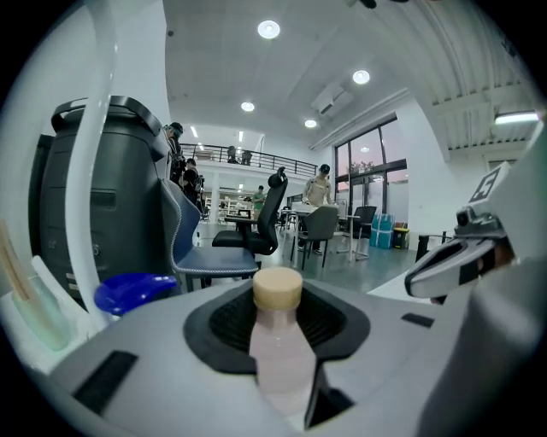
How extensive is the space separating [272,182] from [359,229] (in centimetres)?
161.8

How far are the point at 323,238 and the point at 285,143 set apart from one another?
222.06 inches

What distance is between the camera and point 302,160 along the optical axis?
6.00 m

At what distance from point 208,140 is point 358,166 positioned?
249.76 inches

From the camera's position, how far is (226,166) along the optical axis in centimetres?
474.1

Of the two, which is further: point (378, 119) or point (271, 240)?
point (378, 119)

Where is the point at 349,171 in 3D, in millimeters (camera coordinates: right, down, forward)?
(3248, -2027, 4939)

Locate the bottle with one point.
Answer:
[279, 350]

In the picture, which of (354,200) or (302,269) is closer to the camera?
(302,269)

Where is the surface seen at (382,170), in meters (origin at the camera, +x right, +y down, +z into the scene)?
(3.767, -1.703, 3.591)

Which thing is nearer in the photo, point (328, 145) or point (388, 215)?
point (388, 215)

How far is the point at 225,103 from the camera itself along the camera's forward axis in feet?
12.51

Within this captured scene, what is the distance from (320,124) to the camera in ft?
15.67

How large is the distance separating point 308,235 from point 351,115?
522.3 centimetres

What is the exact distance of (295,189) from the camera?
607.2cm

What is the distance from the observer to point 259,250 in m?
1.04

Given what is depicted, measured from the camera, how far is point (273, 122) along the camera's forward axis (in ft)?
15.69

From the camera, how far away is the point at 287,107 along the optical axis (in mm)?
4117
